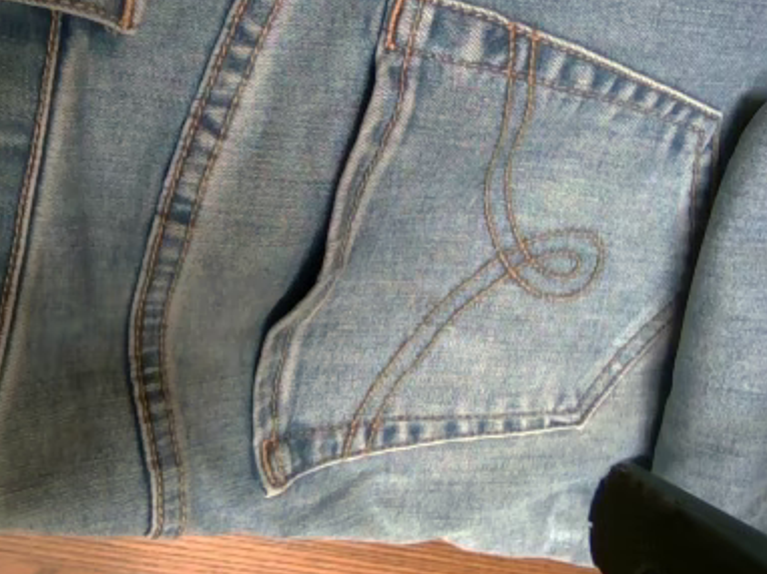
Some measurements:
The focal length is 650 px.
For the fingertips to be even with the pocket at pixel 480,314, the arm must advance 0.11 meters.
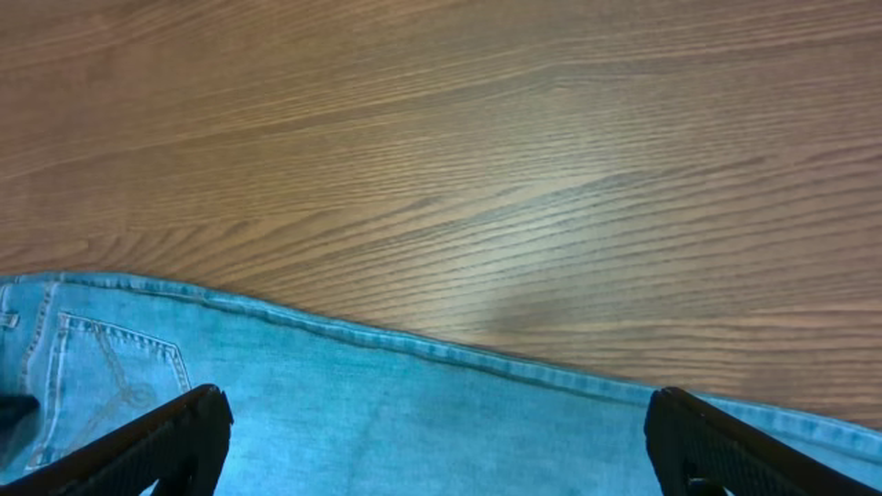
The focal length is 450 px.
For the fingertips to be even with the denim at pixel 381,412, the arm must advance 0.22 meters.
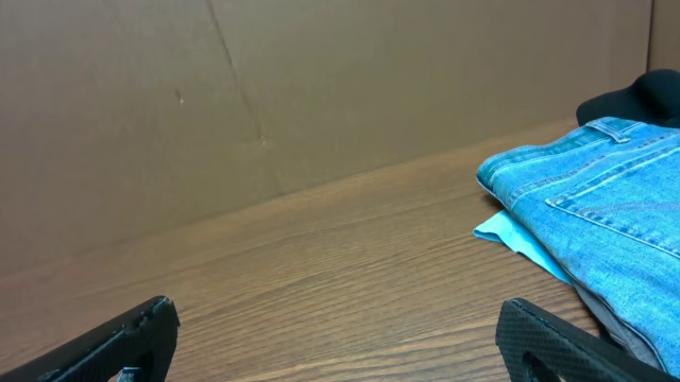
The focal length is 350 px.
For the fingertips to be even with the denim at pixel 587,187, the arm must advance 0.23 meters.
